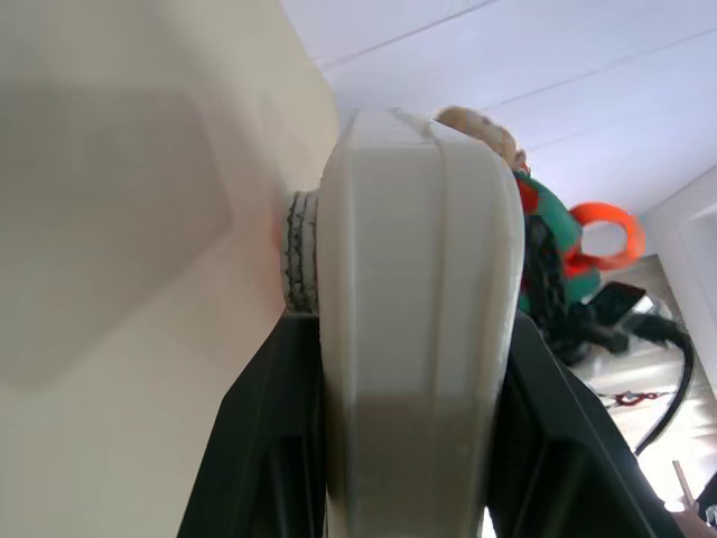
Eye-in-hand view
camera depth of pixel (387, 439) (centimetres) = 6.4
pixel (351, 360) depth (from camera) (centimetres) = 6.1
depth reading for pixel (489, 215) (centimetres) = 6.0
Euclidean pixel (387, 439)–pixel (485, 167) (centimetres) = 4.2
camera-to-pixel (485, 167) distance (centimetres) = 6.2
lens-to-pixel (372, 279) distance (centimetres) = 6.0
